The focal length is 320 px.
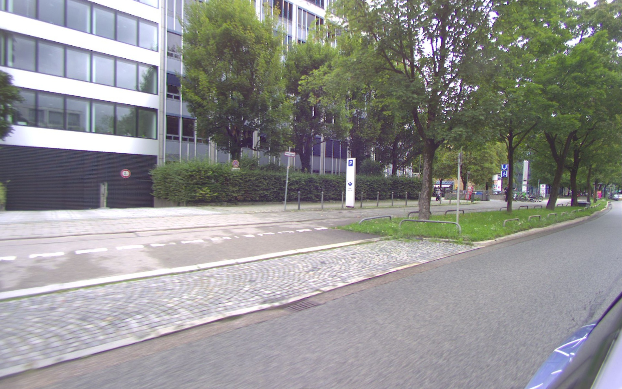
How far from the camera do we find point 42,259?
5.78 metres

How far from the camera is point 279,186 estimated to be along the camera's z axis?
68.2ft

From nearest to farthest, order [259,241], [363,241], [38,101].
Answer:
1. [259,241]
2. [363,241]
3. [38,101]

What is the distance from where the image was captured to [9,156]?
19172 millimetres

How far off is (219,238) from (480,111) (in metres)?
9.09

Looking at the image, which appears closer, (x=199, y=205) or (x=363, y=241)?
(x=363, y=241)

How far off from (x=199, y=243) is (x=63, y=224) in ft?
15.0

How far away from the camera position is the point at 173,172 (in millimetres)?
19202

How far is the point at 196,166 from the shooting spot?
57.5 feet

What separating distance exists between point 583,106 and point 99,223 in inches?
860

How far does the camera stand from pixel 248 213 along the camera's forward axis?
43.4ft

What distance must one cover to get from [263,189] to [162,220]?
10.1 metres

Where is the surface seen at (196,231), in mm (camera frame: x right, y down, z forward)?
(-3025, 1080, 8837)

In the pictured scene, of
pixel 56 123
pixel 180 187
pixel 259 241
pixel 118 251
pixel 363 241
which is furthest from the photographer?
pixel 56 123

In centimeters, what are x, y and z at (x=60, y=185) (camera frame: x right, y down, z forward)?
(-1593, -33, 2075)

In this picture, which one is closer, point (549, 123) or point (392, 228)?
point (392, 228)

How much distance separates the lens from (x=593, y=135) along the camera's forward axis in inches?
1011

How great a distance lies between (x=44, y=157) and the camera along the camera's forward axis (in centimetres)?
2019

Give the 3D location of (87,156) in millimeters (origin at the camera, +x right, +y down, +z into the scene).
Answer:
(-14763, -2234, 21624)

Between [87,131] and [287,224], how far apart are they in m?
18.5

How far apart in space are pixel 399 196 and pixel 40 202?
27.9 m

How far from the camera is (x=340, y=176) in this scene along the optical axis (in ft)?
80.6

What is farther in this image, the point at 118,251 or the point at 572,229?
the point at 572,229
